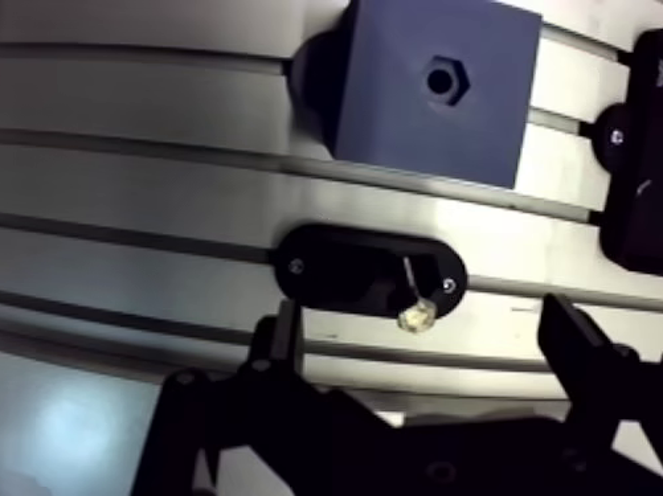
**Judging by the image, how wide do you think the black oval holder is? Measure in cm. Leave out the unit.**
4.5

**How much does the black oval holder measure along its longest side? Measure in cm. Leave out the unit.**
10.5

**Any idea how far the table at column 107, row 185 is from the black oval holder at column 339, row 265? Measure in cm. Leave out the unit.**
13.2

